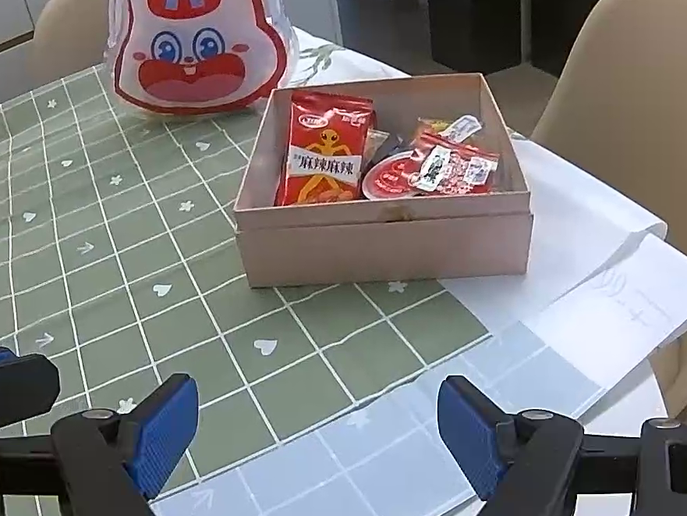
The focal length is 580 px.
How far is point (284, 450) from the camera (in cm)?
31.9
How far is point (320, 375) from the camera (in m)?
0.358
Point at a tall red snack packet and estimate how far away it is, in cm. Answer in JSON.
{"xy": [326, 162], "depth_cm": 43.6}
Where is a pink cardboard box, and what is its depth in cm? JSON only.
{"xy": [387, 240], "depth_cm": 39.2}
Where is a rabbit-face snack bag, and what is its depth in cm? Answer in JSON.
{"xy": [200, 41], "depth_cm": 61.0}
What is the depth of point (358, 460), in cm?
30.7
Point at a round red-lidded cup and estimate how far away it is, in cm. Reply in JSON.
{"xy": [391, 176], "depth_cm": 43.7}
